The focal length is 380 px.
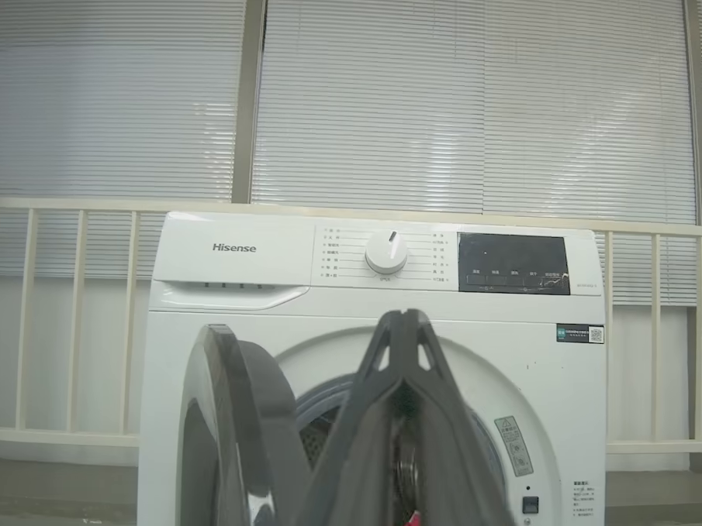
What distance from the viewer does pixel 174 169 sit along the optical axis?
4.191 feet

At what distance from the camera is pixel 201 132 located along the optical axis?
1.274m

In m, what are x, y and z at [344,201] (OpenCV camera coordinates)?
(-0.019, -0.198, 1.231)

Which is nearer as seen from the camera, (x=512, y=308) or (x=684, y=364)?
(x=512, y=308)

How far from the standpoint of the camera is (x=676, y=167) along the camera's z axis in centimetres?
114.6

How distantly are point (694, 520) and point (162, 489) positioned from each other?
1498 mm

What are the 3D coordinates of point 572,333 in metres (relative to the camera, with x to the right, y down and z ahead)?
(0.277, 0.090, 0.448)

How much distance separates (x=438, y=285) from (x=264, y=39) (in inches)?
46.60

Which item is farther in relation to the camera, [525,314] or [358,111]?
[358,111]

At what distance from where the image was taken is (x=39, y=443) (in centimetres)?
122.0

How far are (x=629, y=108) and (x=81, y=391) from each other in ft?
6.531

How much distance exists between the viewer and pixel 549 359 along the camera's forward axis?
0.447m

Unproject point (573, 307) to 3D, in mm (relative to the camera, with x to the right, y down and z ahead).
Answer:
(282, 57, 451)

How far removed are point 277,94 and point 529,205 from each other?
2.954ft

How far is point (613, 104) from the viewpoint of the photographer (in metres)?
1.171

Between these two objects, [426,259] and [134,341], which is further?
[134,341]

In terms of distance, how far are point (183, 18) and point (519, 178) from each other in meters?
1.226

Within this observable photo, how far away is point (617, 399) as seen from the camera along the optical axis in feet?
3.798

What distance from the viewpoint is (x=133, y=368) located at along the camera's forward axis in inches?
48.10

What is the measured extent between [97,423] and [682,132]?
2131 millimetres

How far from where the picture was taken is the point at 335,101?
1.248 meters
